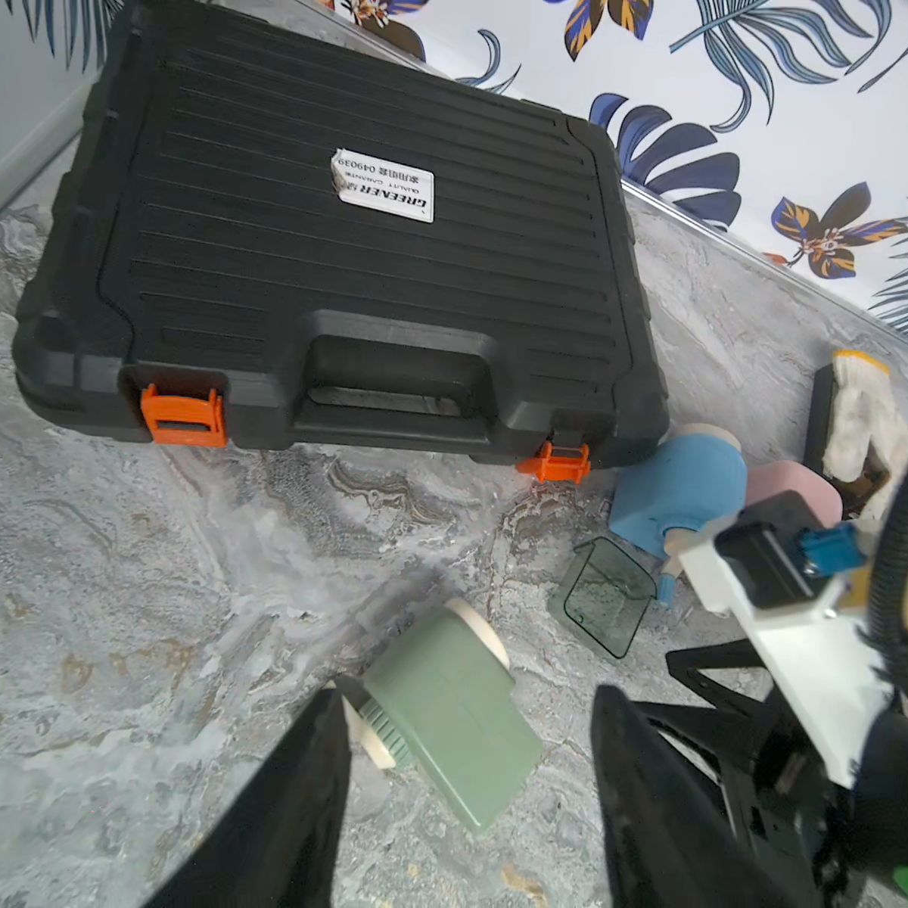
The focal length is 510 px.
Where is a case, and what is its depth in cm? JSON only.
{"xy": [247, 310], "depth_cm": 26.4}
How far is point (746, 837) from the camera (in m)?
0.201
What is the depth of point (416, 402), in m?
0.341
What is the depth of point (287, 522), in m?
0.306
